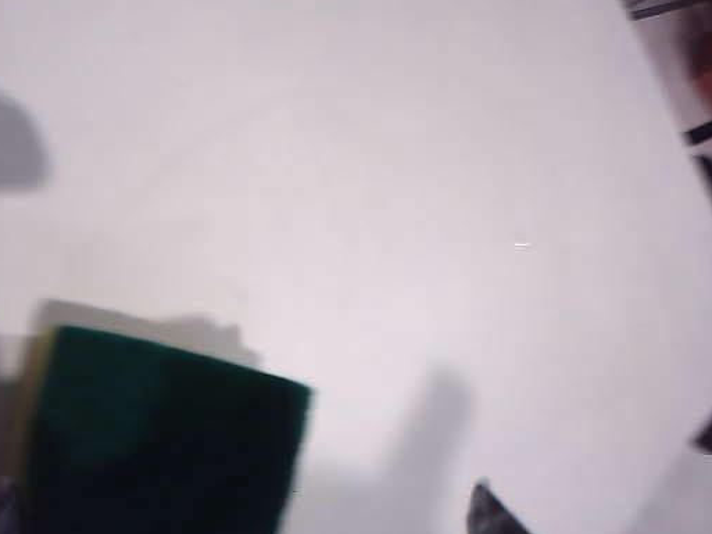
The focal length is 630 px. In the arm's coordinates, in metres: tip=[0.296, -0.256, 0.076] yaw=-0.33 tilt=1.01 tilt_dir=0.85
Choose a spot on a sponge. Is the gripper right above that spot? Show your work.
Sponge: at (161, 463)
Going straight down, the gripper lands at: (132, 507)
Gap right in the picture ≈ 0.005 m
Gap up in the picture ≈ 0.009 m
Picture right, in the arm's axes = (cos(yaw), sin(yaw)) = (cos(-0.33), sin(-0.33)) = (0.946, -0.324)
Picture up, in the arm's axes = (-sin(yaw), cos(yaw)) = (0.324, 0.946)
Move = gap right × picture right + gap up × picture up = 0.005 × (0.946, -0.324) + 0.009 × (0.324, 0.946) = (0.008, 0.007) m
Goal = tip + move = (0.296, -0.256) + (0.008, 0.007) = (0.304, -0.249) m
Length of the move = √(0.008² + 0.007²) = 0.011 m
Lined up (within 0.02 m)? 0.011 < 0.02, so yes
